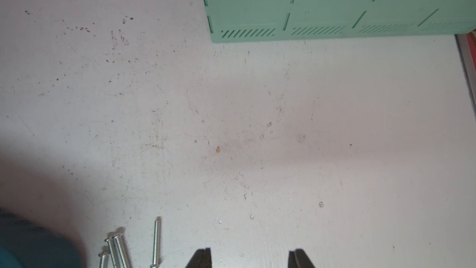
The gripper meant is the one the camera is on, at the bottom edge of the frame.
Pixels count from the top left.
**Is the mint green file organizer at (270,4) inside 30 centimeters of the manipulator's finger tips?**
yes

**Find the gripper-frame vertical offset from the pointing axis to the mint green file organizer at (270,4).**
11.7 centimeters up

